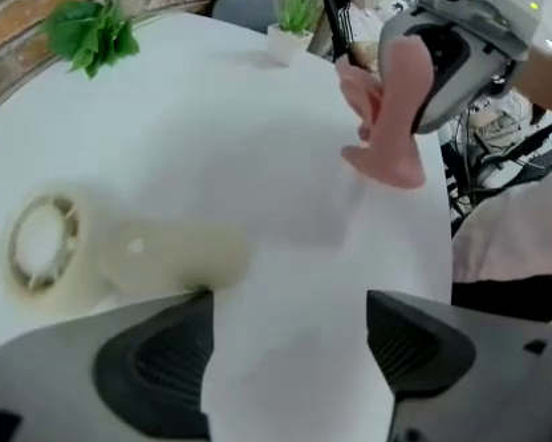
**Question:** How far back from the lens is the surface at 183,287 in cm? Reply in plain English.
**Answer:** The distance between the lens and the surface at 183,287 is 12 cm.

**Question:** How far back from the lens is the surface at 207,175 in cm? Reply in plain English.
**Answer:** The distance between the lens and the surface at 207,175 is 15 cm.

**Question:** How far back from the lens is the surface at 343,262 in cm? Reply in plain English.
**Answer:** The distance between the lens and the surface at 343,262 is 14 cm.

**Question:** How far back from the lens is the surface at 120,219 in cm? Reply in plain English.
**Answer:** The distance between the lens and the surface at 120,219 is 12 cm.

**Question:** How far back from the lens is the surface at 353,154 in cm? Reply in plain English.
**Answer:** The distance between the lens and the surface at 353,154 is 12 cm.

**Question:** How far back from the lens is the surface at 315,270 in cm? Reply in plain English.
**Answer:** The distance between the lens and the surface at 315,270 is 14 cm.

**Question:** Tell me how far into the scene the surface at 348,335 sits, measured from the camera. Answer in cm. Reply in plain English.
**Answer:** From the lens, the surface at 348,335 is about 12 cm away.

**Question:** I'd like to know the distance between the surface at 207,175 and the surface at 120,219. Answer in cm. Reply in plain English.
**Answer:** The straight-line distance between the surface at 207,175 and the surface at 120,219 is 7 cm.

